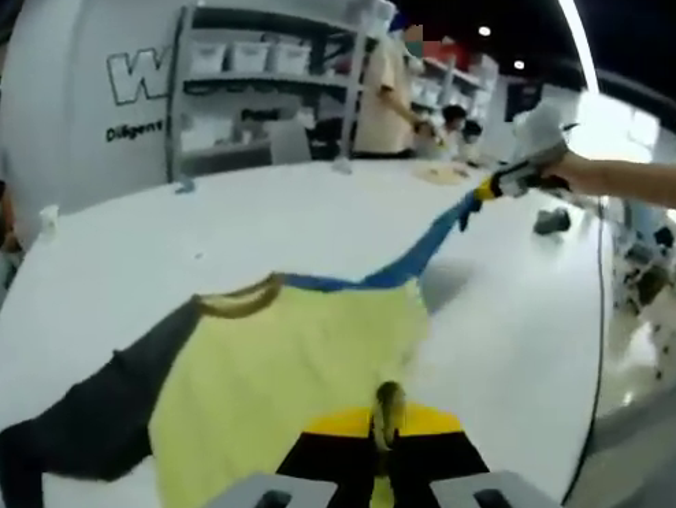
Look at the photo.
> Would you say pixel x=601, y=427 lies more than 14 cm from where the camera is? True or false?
True.
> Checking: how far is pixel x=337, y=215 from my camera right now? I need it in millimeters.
689 mm.
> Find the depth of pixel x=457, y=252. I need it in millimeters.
566 mm.
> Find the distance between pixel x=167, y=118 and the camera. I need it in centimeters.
202.2 cm.
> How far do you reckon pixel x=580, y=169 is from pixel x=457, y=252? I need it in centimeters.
32.2 cm.
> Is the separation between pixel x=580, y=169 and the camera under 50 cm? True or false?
True.
